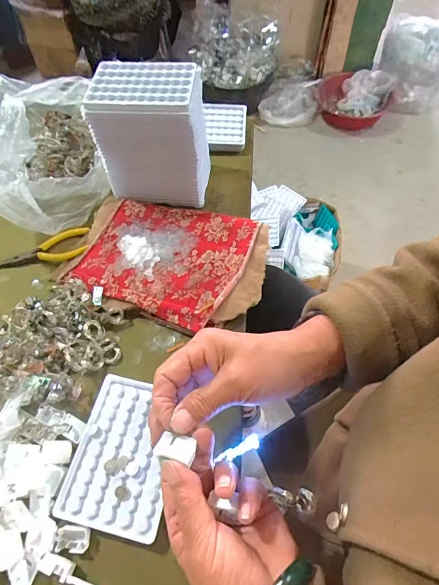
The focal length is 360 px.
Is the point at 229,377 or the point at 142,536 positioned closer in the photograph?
the point at 229,377

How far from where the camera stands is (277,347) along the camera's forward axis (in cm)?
26.7

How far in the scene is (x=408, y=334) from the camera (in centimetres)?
28.1

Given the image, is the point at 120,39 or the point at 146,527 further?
the point at 120,39

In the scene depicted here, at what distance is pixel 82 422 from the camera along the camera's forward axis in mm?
360

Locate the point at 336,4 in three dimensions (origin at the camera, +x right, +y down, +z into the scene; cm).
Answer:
(49.3, -121.5, 151.0)

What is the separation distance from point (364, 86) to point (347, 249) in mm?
869

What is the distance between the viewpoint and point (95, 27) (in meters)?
1.374

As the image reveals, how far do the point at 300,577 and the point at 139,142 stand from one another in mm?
442

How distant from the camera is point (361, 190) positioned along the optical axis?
149.0 centimetres

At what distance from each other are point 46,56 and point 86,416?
201.1 cm

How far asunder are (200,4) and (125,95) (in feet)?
5.287

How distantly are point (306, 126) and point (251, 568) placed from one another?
1.808m

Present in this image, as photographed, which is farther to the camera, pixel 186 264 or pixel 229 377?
pixel 186 264

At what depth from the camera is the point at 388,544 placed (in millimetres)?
205

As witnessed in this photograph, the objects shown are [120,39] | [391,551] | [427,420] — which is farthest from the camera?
[120,39]

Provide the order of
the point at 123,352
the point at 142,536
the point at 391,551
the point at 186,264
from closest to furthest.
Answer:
the point at 391,551
the point at 142,536
the point at 123,352
the point at 186,264

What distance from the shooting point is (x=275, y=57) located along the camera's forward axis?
5.196 feet

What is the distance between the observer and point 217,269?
0.440m

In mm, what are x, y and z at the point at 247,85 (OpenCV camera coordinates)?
(116, -873, 1511)

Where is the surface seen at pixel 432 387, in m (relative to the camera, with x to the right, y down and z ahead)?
(0.137, 0.061, 0.231)

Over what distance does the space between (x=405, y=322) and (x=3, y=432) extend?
372 mm

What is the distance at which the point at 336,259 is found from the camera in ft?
3.248
